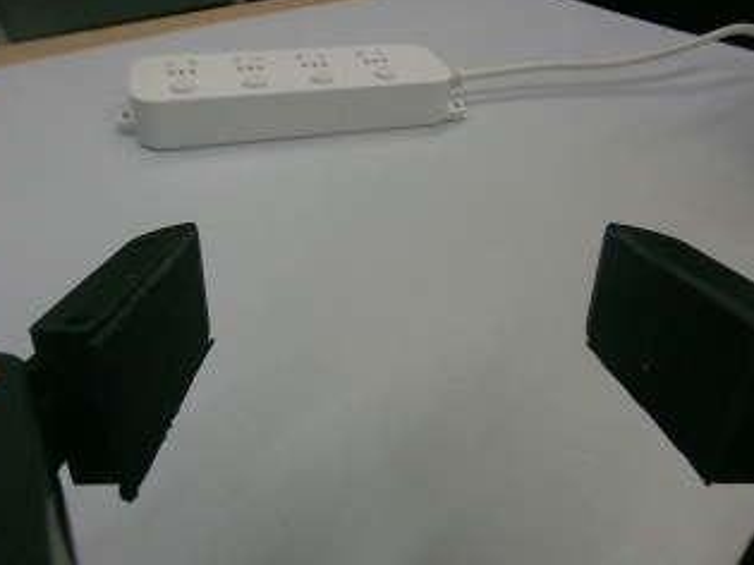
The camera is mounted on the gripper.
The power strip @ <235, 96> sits 12.1 inches from the camera.
